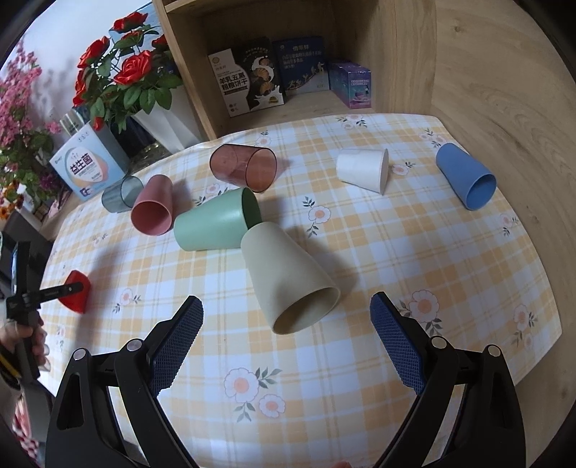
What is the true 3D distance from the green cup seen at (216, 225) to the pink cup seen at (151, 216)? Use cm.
18
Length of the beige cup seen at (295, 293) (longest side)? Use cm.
12
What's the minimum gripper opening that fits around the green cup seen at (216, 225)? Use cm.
6
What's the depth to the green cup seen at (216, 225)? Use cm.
25
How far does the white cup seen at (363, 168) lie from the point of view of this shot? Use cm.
27
